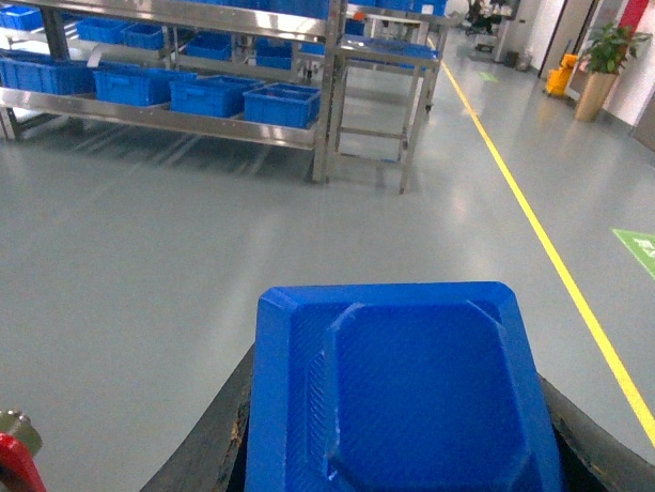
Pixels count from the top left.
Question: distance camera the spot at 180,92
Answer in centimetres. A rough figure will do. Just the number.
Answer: 236

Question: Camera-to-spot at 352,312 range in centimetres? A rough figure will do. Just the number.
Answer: 7

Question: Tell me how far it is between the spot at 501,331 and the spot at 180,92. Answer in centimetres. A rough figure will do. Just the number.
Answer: 258

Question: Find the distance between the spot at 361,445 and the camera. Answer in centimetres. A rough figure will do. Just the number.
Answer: 6

